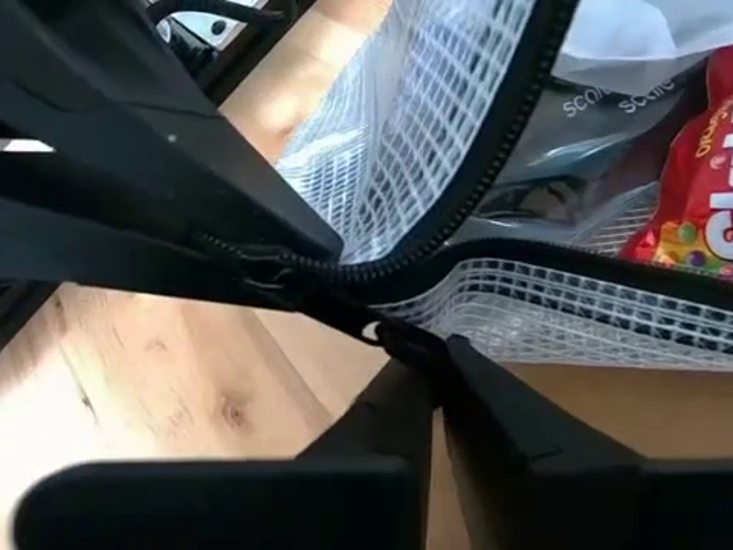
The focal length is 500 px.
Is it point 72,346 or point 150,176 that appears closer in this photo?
point 150,176

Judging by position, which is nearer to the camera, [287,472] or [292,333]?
[287,472]

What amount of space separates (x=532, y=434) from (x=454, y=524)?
101 millimetres

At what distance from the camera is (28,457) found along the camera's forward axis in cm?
24.8

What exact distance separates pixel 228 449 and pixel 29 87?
15.8 cm

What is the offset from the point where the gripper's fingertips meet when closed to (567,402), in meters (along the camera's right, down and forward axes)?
(0.044, 0.019, 0.035)

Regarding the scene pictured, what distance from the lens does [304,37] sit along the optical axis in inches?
10.66

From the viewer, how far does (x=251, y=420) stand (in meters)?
0.194

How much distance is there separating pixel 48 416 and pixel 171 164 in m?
0.243

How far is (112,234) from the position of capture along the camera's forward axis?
0.072m

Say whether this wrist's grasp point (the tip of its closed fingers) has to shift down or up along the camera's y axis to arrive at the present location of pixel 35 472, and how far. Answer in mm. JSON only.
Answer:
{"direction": "down", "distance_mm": 76}

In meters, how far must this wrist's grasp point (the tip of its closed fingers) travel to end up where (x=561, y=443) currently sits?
0.049

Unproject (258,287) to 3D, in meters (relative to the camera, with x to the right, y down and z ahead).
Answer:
(-0.017, 0.002, 0.078)

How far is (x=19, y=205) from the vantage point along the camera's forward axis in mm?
72

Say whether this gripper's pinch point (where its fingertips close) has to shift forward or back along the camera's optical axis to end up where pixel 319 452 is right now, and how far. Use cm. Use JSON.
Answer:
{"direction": "back", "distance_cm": 4.9}

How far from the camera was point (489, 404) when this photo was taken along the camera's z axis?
7.2 cm

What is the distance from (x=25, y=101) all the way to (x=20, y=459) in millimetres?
250

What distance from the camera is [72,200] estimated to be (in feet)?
0.246

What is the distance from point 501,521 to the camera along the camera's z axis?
0.213 feet

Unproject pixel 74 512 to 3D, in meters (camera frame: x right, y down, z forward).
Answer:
(-0.020, 0.016, 0.035)

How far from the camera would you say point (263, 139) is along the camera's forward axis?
0.832 ft

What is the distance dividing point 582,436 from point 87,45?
8.9 cm

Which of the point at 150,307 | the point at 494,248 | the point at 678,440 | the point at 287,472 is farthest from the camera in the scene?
the point at 150,307

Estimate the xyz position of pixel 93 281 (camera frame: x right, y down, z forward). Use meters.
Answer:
(-0.041, 0.001, 0.076)

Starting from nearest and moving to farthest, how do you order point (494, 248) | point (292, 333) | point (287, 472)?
point (287, 472) → point (494, 248) → point (292, 333)
